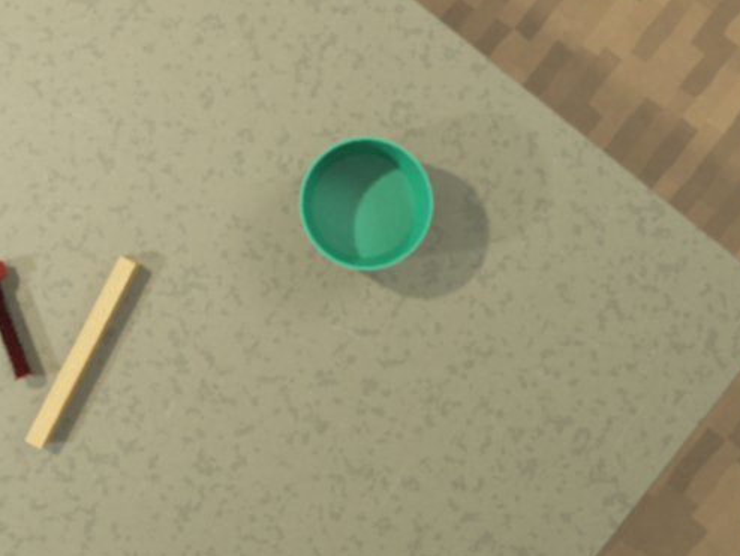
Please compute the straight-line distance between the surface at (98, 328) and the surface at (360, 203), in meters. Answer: 0.26
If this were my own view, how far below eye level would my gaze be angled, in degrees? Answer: 87
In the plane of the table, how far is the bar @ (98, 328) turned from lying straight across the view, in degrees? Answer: 63
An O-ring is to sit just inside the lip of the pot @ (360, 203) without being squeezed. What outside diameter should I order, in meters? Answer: 0.11
